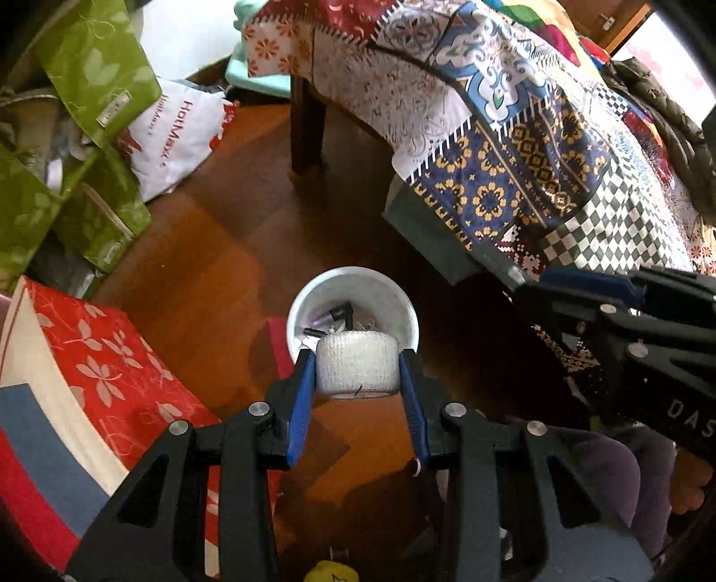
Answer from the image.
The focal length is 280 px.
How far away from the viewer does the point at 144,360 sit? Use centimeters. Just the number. 39.3
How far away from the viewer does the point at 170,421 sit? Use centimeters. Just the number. 31.1
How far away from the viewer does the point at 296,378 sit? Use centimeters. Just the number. 9.6
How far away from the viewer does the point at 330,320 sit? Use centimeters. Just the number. 53.2
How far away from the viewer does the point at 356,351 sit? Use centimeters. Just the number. 10.5
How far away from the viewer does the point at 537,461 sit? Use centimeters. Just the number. 5.0
